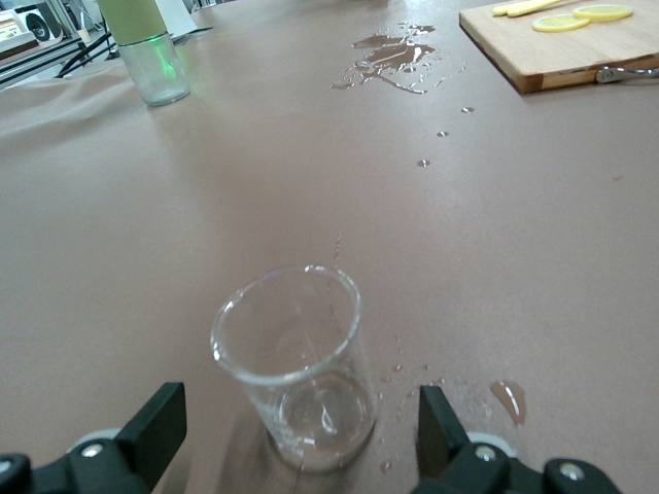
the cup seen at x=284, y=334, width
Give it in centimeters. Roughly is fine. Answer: 6 centimeters
